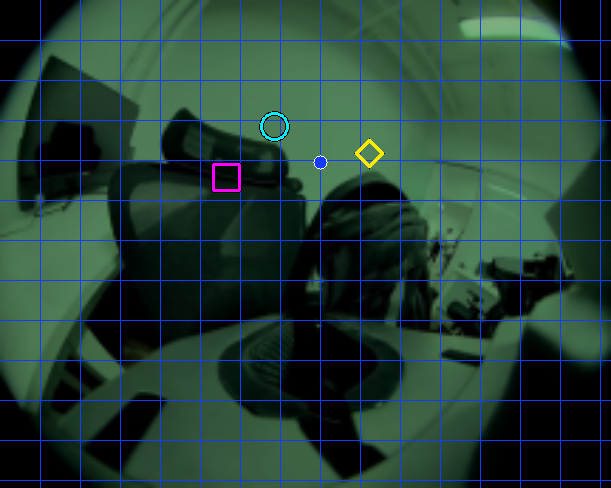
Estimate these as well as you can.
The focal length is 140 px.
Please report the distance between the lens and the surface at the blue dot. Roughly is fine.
approximately 59 inches
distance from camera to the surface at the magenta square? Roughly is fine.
approximately 13 inches
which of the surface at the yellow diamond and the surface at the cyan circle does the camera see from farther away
the surface at the yellow diamond
